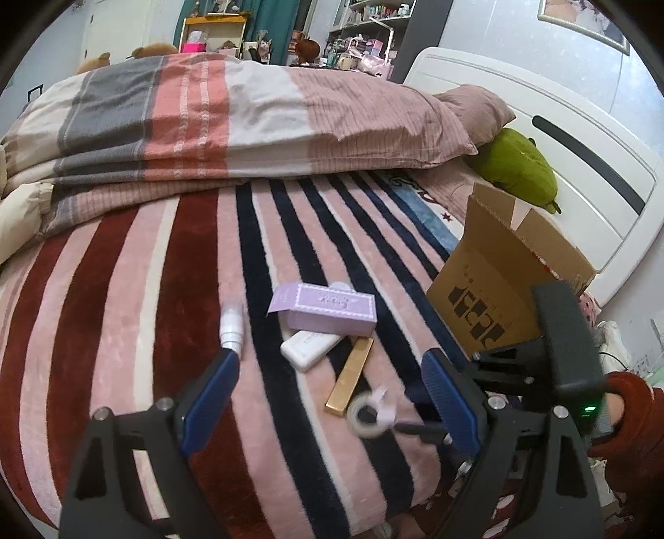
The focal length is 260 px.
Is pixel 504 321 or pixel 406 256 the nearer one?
pixel 504 321

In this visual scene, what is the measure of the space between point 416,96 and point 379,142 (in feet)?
0.698

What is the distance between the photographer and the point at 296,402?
0.696ft

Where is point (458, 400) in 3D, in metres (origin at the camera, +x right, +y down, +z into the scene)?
(0.045, 0.042, 0.074)

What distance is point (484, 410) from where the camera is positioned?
66 millimetres

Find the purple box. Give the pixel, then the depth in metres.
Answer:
[327,309], 0.245 metres

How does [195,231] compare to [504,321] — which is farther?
[195,231]

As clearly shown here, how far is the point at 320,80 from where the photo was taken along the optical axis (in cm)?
48.1

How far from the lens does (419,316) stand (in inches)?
12.54

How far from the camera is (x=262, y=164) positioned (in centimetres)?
42.9

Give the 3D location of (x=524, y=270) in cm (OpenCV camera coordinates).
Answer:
(18.4, -0.9, 19.1)

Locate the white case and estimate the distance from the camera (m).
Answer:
[309, 348], 0.241 m

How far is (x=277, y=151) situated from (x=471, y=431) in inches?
19.18

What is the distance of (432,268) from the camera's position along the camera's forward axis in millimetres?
401

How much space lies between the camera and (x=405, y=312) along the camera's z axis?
1.044 ft

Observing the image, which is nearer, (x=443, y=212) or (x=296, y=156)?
(x=296, y=156)

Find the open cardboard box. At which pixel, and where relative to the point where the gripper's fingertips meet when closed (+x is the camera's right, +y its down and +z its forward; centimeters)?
[490, 290], offset (18.2, -2.4, 11.8)

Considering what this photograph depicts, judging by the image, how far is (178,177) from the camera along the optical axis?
0.359 m

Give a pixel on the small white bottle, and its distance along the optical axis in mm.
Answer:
(232, 324), 230 mm

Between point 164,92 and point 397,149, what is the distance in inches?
20.84

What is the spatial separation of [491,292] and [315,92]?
0.519m
